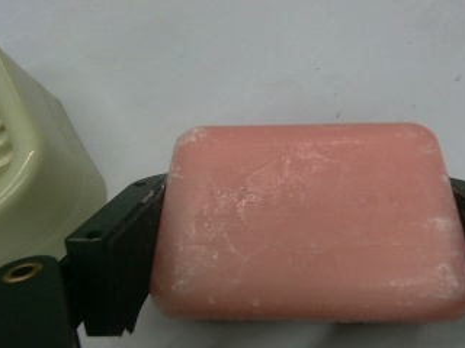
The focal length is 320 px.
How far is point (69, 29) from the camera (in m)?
0.159
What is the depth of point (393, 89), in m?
0.130
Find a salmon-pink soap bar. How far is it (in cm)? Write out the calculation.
Position in the image: (311, 231)
Endpoints: (162, 222), (459, 222)
Apparent size = 459 − 162 = 297 px
Actual size ≈ 7.1 cm
Distance = focal length × actual size / apparent size = 320 × 7.1 / 297 = 7.6 cm
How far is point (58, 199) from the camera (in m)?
0.093
